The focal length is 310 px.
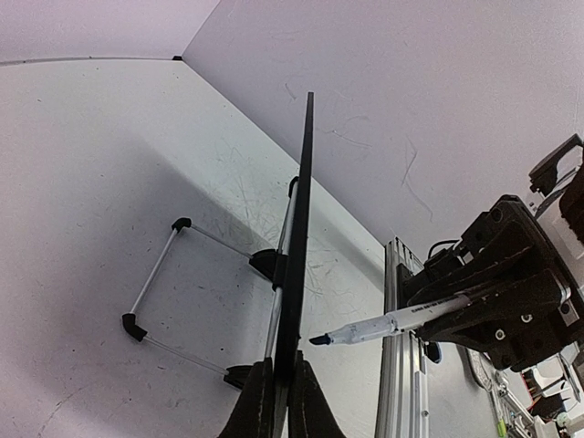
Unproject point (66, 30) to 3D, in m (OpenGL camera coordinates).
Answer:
(-0.366, 0.306, -0.369)

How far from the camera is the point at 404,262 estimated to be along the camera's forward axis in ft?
2.30

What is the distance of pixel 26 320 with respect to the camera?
6.52 inches

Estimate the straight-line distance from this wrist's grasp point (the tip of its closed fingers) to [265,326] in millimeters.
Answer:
249

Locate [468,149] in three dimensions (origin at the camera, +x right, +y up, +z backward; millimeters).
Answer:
(428, 149, -626)

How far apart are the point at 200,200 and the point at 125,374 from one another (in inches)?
9.85

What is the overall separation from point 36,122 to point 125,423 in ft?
1.11

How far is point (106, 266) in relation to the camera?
0.25 m

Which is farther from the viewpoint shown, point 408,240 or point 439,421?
point 408,240

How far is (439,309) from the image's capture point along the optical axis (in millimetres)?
119

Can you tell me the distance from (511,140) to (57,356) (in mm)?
859

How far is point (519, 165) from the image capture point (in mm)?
596

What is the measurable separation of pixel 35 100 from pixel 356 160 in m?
0.65

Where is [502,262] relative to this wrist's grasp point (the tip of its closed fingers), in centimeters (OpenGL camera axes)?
(10.9, 2.7, -3.4)

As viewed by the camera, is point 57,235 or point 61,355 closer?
point 61,355

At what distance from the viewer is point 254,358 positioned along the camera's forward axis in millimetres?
290

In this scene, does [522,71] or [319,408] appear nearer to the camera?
[319,408]

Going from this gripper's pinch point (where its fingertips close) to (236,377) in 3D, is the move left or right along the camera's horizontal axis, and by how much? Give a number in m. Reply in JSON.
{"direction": "left", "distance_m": 0.043}

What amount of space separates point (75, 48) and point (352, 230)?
0.68 metres

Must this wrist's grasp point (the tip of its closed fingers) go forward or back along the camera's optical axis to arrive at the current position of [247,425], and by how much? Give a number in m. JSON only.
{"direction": "back", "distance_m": 0.036}

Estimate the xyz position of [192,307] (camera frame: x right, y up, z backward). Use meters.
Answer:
(-0.089, -0.092, -0.286)

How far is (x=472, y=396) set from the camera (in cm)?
52.4

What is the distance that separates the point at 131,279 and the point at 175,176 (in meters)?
0.18

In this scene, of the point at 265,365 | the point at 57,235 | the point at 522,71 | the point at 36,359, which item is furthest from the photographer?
the point at 522,71

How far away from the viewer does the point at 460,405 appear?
0.47 m

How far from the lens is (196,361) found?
0.25 meters

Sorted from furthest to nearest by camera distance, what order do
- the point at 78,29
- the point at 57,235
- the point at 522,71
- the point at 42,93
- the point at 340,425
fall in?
1. the point at 522,71
2. the point at 78,29
3. the point at 42,93
4. the point at 340,425
5. the point at 57,235
